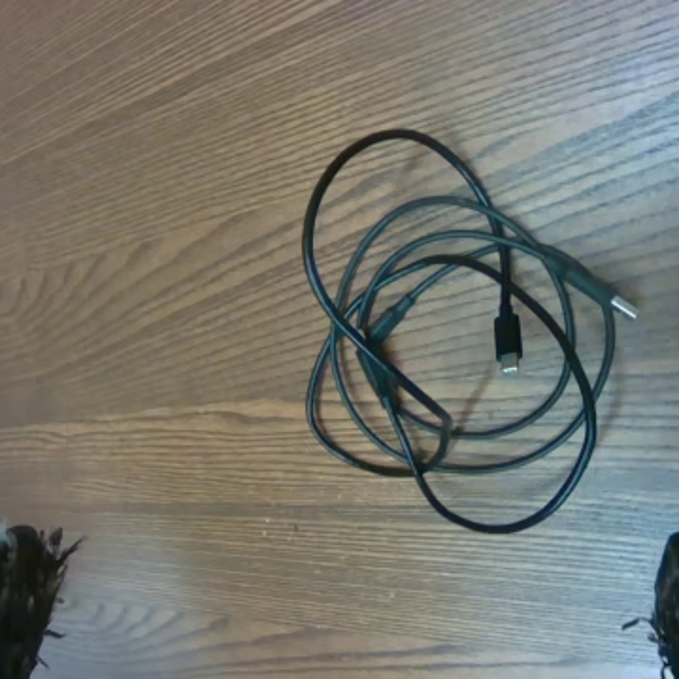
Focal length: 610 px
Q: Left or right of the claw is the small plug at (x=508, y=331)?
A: right
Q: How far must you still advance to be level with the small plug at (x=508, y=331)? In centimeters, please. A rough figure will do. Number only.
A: 21
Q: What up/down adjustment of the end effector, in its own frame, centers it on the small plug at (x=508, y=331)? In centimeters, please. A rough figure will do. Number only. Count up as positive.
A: -5
